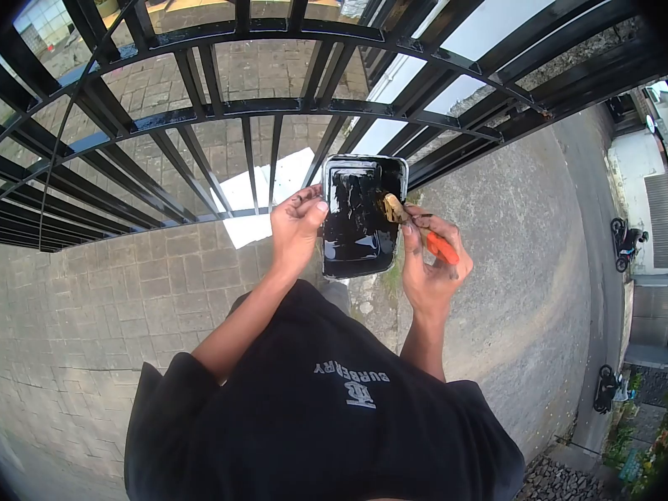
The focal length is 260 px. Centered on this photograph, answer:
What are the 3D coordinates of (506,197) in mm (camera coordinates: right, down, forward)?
(1787, -559, 2177)

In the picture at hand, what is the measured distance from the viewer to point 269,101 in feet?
1.409

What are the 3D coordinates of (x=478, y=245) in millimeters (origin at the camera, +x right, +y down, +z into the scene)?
(1242, -48, 1962)

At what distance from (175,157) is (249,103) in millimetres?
253

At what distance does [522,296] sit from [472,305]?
0.910 meters

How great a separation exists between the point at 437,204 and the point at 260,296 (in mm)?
1780

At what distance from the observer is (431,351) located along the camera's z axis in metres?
0.317

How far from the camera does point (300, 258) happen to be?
0.325 metres

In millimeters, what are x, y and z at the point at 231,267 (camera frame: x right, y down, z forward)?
(-582, 97, 1380)

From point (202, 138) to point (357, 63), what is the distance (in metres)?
1.327

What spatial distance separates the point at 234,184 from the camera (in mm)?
1361

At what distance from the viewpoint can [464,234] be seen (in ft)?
6.305

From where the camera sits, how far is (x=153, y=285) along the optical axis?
123.8 cm

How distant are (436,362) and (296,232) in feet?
0.903

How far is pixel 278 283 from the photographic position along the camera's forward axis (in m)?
0.325

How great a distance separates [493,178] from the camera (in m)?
2.123

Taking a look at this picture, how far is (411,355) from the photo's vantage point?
342mm
